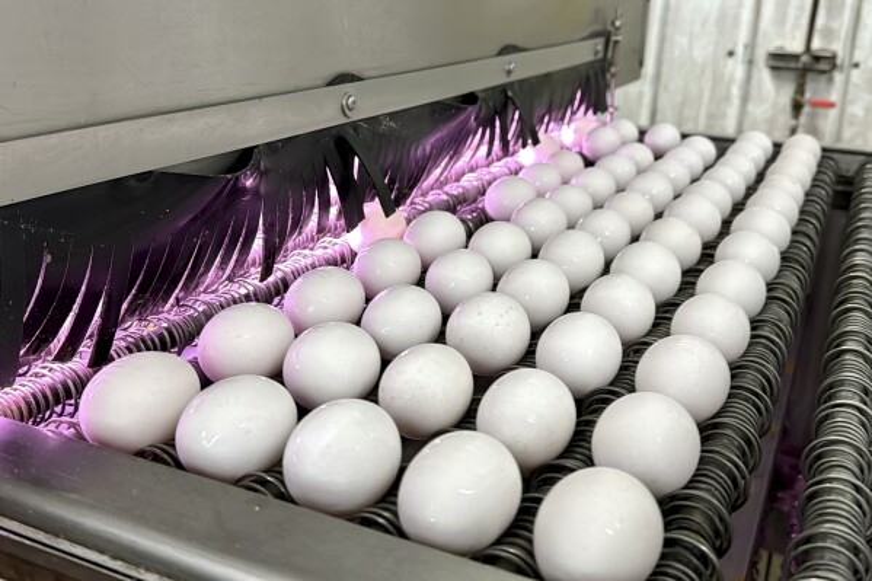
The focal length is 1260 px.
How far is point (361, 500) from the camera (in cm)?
47.6
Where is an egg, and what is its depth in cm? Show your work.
Location: (459, 492)
Endpoints: (409, 538), (507, 450)
Span in the image = √((507 - 409)² + (538 - 450)²) = 132 px
True span ≈ 4.8 cm
Depth = focal length · true span / span in the image = 1260 · 4.8 / 132 = 45.8 cm
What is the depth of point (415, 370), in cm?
51.4
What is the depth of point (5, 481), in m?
0.462
